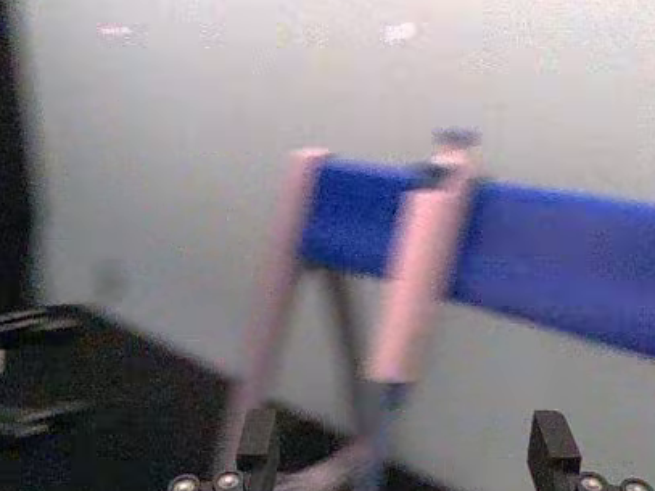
greater camera distance (pixel <338, 99>, pixel <224, 197>) = Pixel <224, 197>.
pixel <512, 445> z distance from camera = 0.47 m.
dist pixel <591, 367> to pixel <512, 445> = 0.09 m.
depth reading for pixel <591, 367> = 0.42 m.
pixel <478, 99> distance to camera = 0.45 m.
measured depth of pixel <428, 65> = 0.47 m.
camera range to pixel <493, 377> = 0.48 m.
